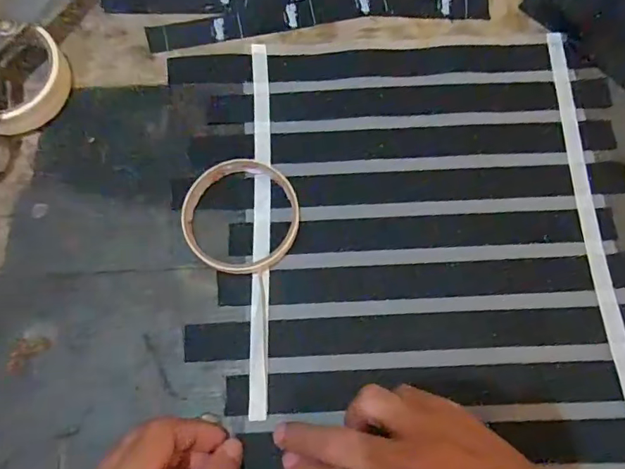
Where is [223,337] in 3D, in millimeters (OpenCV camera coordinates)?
(-61, 71, 335)

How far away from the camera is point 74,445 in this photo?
31.0 centimetres

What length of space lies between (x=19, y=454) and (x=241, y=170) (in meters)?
0.239

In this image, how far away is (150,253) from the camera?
0.351 meters

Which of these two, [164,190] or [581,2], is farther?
[581,2]

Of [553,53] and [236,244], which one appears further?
[553,53]

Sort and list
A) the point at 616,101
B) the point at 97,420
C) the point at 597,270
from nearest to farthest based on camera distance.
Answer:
the point at 97,420 < the point at 597,270 < the point at 616,101

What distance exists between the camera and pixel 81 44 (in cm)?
40.1

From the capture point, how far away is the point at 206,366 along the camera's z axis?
328mm

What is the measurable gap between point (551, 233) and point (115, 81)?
36.1cm

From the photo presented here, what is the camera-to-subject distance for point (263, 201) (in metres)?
0.365

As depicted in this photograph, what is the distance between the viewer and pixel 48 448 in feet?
1.025

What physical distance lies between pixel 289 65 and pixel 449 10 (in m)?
0.145

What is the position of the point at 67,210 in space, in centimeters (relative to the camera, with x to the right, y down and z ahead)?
(-18.3, -1.8, 36.5)

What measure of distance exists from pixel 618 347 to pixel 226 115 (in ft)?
1.073

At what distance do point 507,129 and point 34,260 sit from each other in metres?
0.377

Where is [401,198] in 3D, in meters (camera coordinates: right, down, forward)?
(0.074, -0.030, 0.404)

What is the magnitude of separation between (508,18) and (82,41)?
0.354 m

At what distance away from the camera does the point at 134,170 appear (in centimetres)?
37.3

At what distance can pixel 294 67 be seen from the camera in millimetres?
399

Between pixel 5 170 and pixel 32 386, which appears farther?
pixel 5 170

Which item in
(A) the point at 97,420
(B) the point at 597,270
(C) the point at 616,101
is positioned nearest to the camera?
(A) the point at 97,420

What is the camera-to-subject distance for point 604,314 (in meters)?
0.333
